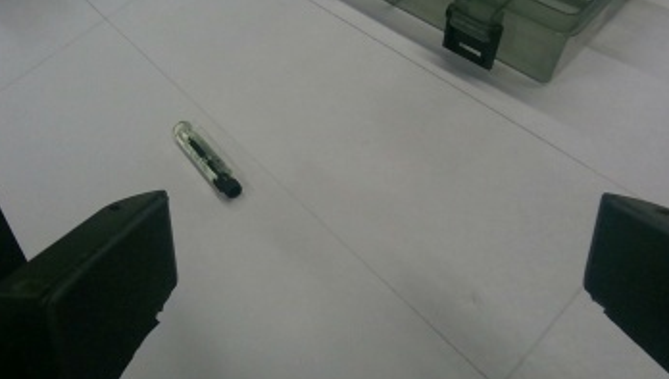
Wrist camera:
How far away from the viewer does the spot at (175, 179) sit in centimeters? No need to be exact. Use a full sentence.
In this image, the depth of the spot at (175, 179) is roughly 20 cm.
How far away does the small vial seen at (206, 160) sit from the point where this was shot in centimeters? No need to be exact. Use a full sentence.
The small vial seen at (206, 160) has a depth from the camera of 20 cm.
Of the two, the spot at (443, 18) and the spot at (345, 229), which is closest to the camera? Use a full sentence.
In the depth comparison of the spot at (443, 18) and the spot at (345, 229), the closer one is the spot at (345, 229).
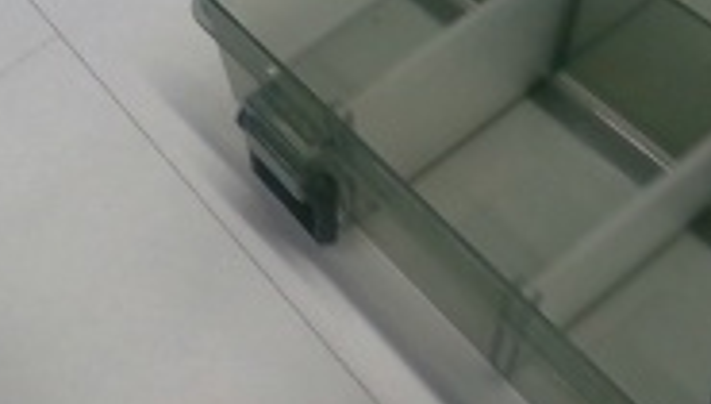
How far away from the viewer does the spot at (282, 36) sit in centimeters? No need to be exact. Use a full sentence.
In this image, the depth of the spot at (282, 36) is roughly 21 cm.
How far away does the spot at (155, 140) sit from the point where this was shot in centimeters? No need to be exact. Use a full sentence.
The spot at (155, 140) has a depth from the camera of 21 cm.
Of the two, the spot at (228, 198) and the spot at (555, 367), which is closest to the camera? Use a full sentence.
In the depth comparison of the spot at (228, 198) and the spot at (555, 367), the closer one is the spot at (555, 367).
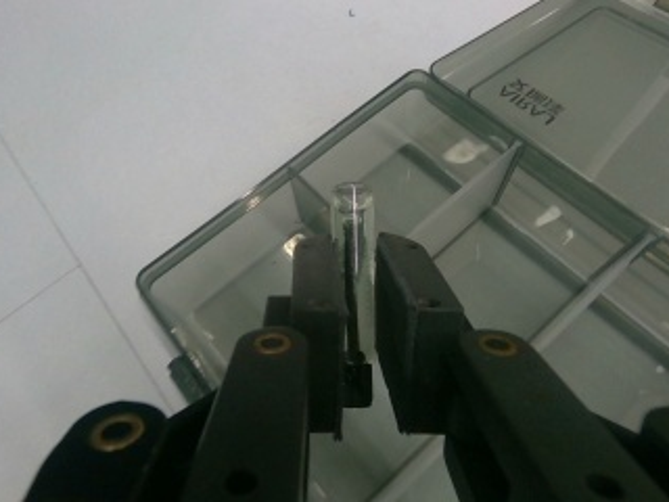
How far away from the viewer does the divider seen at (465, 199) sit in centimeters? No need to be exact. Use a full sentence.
In this image, the depth of the divider seen at (465, 199) is roughly 16 cm.
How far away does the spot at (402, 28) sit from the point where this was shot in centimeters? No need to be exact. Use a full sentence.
The spot at (402, 28) has a depth from the camera of 24 cm.
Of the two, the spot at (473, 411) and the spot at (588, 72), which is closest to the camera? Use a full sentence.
In the depth comparison of the spot at (473, 411) and the spot at (588, 72), the closer one is the spot at (473, 411).
